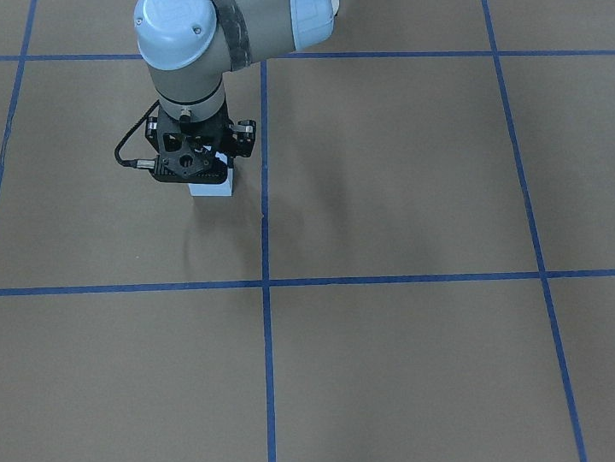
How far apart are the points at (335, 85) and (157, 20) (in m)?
0.477
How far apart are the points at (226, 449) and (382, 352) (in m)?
0.238
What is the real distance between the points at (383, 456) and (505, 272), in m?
0.311
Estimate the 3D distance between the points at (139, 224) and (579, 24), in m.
0.842
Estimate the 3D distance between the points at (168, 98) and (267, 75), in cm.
37.9
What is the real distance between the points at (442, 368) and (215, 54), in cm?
50.8
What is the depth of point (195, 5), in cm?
54.4
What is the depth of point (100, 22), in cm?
100.9
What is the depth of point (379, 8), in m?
1.060
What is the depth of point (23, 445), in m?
0.733
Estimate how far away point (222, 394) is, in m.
0.773
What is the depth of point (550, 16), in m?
1.065
